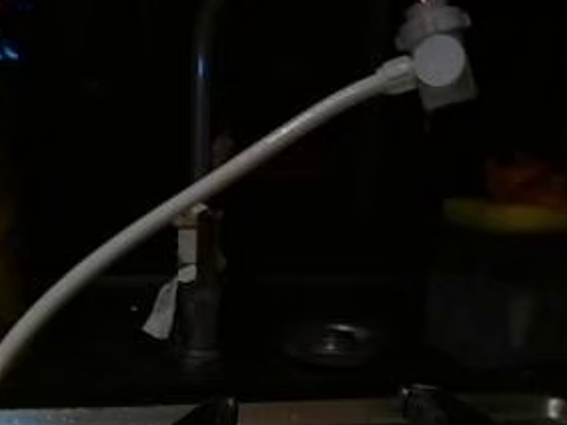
Input: checking depth order, point 461,61 or point 465,329 nearer the camera?
Output: point 461,61
Input: At what distance from the camera does point 289,399 appear? I need it in centimetres. Leave out the unit.
Output: 54.1
Input: Check whether the distance from the camera to point 193,379 exceeds 27 cm.
Output: yes
Input: Find the depth of point 67,293. I need it in centimetres. Leave out the unit.
Output: 42.9
Input: how far away is point 515,327 from the camera in this shot
I need it in centimetres. Leave out the unit.
Output: 59.4
Input: Point 427,333 is how far from the camera? I need it in centimetres. Leave out the unit.
Output: 63.1
